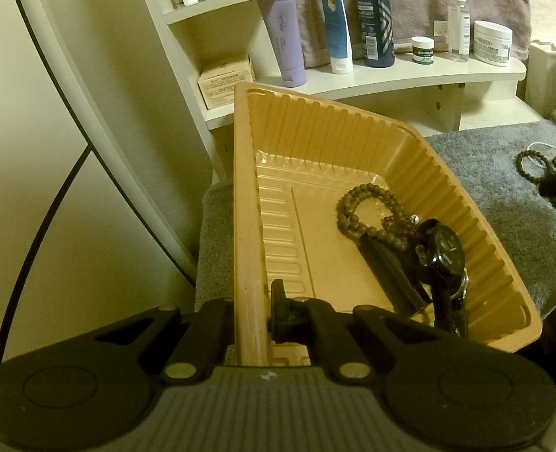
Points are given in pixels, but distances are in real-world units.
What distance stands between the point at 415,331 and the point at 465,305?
17.8cm

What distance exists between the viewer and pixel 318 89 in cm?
30.1

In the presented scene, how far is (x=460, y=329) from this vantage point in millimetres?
184

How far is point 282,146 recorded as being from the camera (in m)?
0.283

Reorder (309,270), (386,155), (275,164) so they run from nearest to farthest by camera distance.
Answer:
(309,270)
(275,164)
(386,155)

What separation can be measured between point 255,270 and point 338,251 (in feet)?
0.358

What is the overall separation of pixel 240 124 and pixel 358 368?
7.50 inches

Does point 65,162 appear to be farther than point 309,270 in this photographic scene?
Yes

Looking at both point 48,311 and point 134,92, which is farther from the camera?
point 134,92

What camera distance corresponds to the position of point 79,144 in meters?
0.312

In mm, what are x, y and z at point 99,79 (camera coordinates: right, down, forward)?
(-244, -200, 314)

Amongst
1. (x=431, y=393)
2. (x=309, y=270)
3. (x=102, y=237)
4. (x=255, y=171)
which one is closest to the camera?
(x=431, y=393)

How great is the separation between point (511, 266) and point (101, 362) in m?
0.248

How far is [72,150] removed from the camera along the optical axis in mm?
298

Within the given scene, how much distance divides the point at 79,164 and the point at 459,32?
52.7cm

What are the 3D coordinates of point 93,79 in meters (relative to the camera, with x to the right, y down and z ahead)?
(-0.252, -0.200, 0.310)

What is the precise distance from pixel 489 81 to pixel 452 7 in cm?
19.0

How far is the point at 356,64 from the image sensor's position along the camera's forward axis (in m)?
0.327

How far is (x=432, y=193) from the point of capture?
0.840ft

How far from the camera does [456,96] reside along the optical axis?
31.3 centimetres

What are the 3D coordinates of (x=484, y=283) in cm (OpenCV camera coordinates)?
(16.4, 4.6, 18.8)

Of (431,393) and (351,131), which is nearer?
(431,393)

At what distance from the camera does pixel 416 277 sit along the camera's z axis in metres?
0.196
